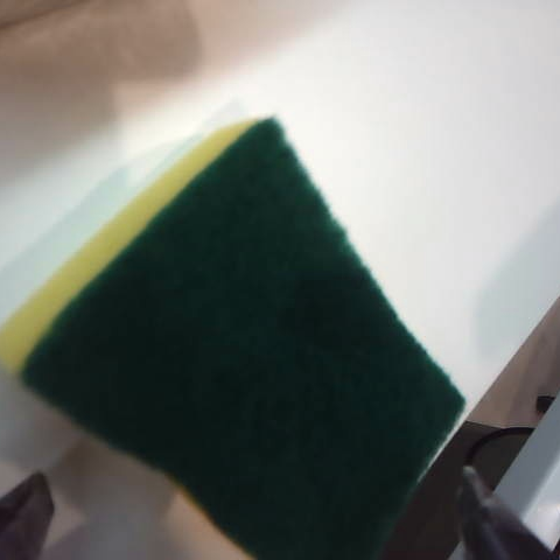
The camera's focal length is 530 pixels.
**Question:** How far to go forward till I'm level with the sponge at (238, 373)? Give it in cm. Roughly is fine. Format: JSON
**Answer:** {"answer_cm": 2}

